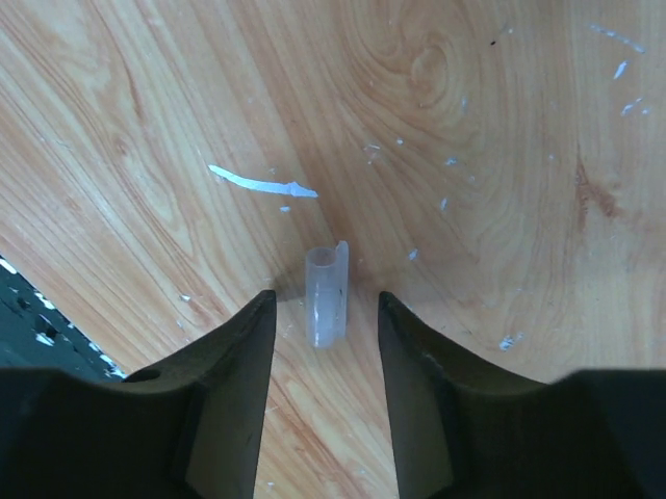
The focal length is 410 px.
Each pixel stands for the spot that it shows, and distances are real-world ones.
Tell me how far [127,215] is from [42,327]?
8.3 cm

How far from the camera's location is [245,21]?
100 mm

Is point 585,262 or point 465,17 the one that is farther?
point 585,262

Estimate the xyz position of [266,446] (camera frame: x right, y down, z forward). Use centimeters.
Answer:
(-3.4, 10.8, 21.8)

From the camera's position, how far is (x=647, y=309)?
143 millimetres

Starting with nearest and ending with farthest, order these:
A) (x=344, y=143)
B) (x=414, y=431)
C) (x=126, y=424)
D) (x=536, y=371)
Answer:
1. (x=126, y=424)
2. (x=414, y=431)
3. (x=344, y=143)
4. (x=536, y=371)

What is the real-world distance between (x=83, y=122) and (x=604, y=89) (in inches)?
5.68

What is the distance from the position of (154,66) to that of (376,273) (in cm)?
9.3

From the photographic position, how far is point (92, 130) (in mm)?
120

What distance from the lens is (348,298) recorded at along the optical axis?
0.496 feet

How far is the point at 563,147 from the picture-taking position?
0.368 ft

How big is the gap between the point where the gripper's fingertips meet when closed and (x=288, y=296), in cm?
1.0

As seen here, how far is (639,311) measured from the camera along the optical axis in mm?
144

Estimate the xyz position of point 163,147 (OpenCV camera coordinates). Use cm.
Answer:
(-5.0, -3.0, 12.2)

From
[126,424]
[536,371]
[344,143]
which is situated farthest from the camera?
[536,371]

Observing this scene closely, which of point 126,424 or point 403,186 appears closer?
point 126,424

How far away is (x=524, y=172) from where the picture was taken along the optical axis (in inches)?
4.61

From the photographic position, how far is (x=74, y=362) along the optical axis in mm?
189

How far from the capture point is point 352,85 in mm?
107

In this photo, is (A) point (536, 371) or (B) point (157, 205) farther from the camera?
(A) point (536, 371)

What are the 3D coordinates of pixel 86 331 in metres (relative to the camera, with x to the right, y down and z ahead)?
(-0.106, 0.037, 0.175)

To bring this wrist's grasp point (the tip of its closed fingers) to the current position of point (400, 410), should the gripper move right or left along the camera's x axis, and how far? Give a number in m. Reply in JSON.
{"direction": "right", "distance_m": 0.025}

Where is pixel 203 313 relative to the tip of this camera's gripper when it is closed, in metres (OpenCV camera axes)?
(-0.044, 0.007, 0.013)

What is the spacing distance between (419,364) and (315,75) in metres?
0.077

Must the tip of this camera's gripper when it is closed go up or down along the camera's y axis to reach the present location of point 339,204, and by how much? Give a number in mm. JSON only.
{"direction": "up", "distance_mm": 33}

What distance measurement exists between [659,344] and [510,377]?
0.401ft
